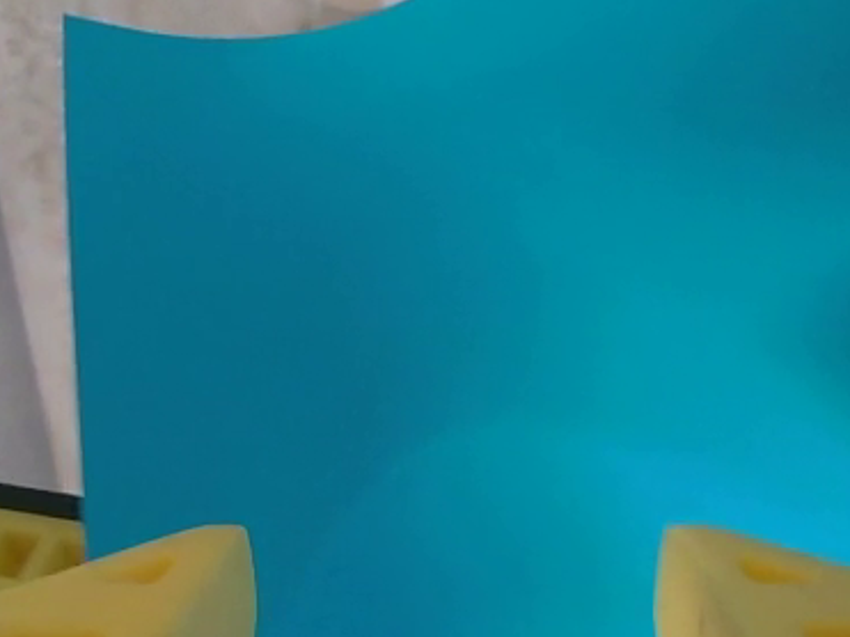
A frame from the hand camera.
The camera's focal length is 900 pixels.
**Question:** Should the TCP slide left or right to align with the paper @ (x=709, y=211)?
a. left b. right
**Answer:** b

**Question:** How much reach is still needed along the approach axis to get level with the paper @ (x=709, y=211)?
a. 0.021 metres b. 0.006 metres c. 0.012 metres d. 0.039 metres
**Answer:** d

